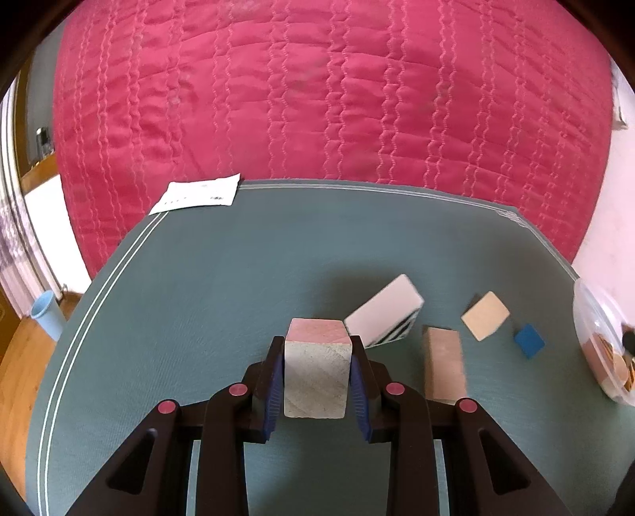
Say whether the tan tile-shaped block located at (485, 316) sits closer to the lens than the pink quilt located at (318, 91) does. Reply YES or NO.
YES.

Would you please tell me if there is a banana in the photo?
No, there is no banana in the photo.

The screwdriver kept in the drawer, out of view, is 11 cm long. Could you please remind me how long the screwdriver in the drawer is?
11 cm

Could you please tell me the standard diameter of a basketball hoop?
18 inches (about 46 cm)

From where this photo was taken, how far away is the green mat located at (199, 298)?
Approximately 20.3 cm.

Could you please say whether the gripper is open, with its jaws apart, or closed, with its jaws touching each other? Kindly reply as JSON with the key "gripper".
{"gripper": "open"}

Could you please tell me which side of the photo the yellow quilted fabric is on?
The quilted fabric is actually pinkish red, and it is across the top of the photo.

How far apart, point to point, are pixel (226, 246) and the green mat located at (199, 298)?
Around 8.0 cm, point to point.

